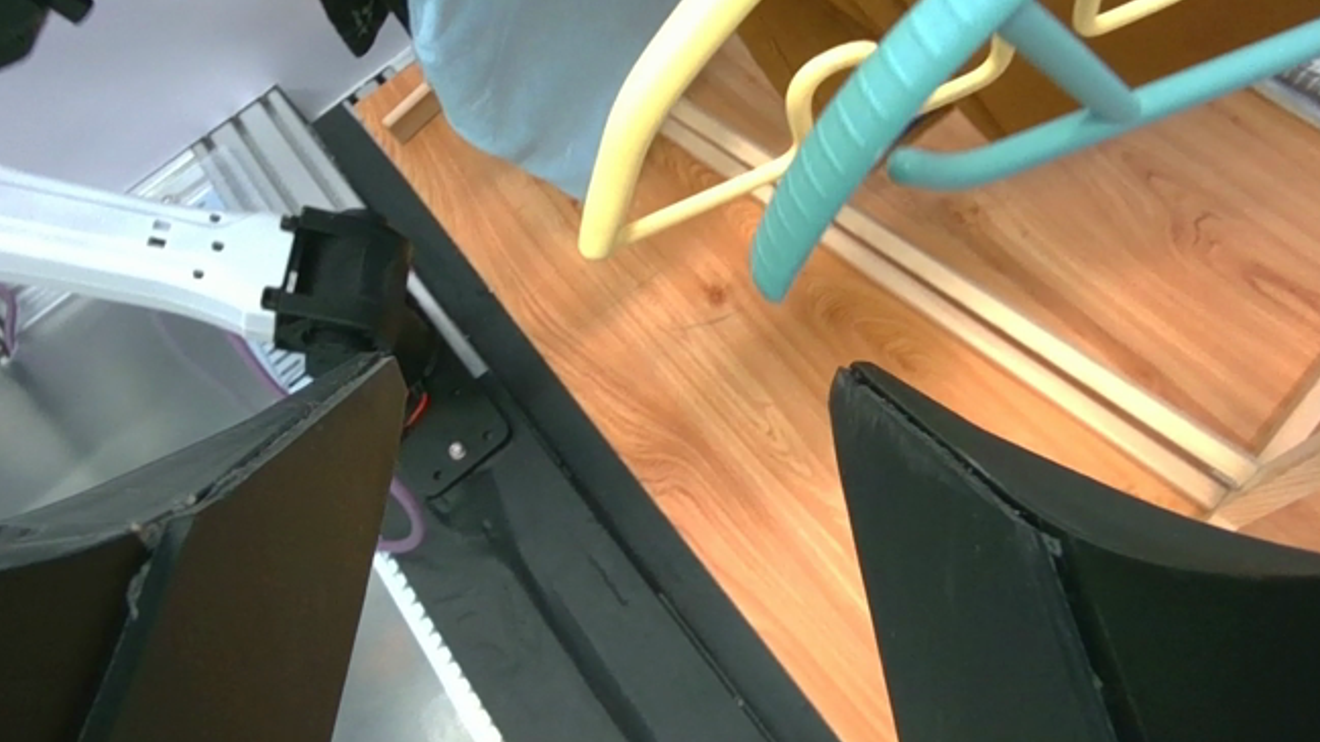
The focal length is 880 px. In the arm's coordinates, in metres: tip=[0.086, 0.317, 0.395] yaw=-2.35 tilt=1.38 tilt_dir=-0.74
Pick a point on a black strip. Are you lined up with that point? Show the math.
Black strip: pixel (725, 641)
Going straight down, the gripper lands at: (773, 634)
Gap right in the picture ≈ -0.028 m
Gap up in the picture ≈ -0.003 m
Picture right, in the arm's axes = (cos(yaw), sin(yaw)) = (cos(-2.35), sin(-2.35)) = (-0.703, -0.711)
Picture up, in the arm's axes = (-sin(yaw), cos(yaw)) = (0.711, -0.703)
Move = gap right · picture right + gap up · picture up = -0.028 · (-0.703, -0.711) + (-0.003) · (0.711, -0.703) = (0.018, 0.022) m
New position = tip + move = (0.086, 0.317) + (0.018, 0.022) = (0.104, 0.339) m
Length of the move = √(0.018² + 0.022²) = 0.028 m
Lined up (within 0.02 m)? 0.028 ≥ 0.02, so no
